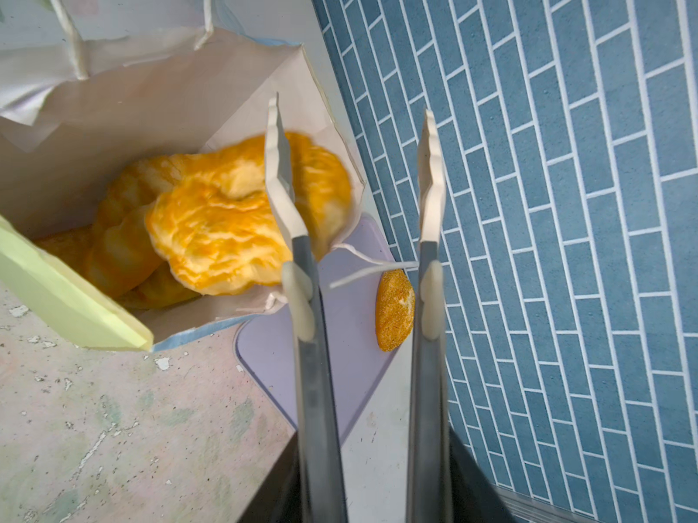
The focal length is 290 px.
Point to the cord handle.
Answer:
[374,267]

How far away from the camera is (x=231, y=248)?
7.82 inches

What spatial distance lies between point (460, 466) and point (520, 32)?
567 millimetres

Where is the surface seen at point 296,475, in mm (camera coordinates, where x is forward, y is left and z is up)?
(75, 13, -52)

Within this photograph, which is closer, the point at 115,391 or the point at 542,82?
the point at 115,391

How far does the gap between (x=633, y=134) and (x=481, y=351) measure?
17.03 inches

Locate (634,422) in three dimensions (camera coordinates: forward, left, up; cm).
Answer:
(46.2, -49.4, -26.0)

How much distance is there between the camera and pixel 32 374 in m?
0.30

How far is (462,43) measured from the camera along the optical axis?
492 millimetres

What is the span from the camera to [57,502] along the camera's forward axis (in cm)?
29.8

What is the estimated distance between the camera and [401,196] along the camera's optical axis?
0.64m

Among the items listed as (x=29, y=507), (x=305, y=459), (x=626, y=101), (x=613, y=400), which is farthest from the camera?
(x=613, y=400)

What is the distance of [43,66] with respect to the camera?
0.460 ft

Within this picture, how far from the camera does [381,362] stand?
0.64 meters

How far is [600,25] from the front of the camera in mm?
376

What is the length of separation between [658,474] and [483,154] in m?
0.60

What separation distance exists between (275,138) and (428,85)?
50.2 centimetres

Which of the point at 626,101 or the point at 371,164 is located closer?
the point at 626,101
